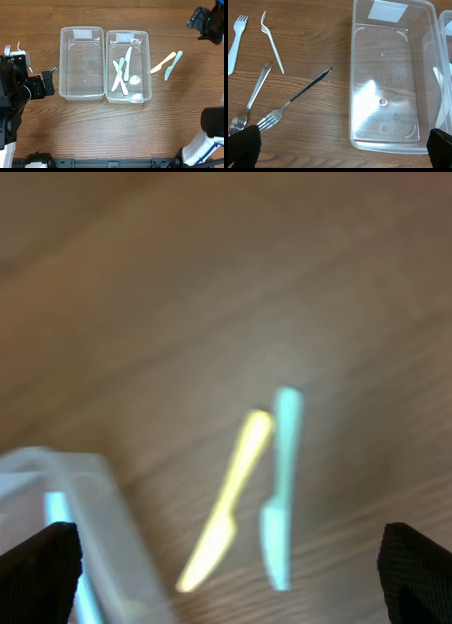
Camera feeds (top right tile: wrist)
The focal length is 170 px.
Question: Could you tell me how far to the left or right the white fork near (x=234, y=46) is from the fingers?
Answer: Around 10.0in left.

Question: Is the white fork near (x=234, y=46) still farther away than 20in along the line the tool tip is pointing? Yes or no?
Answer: no

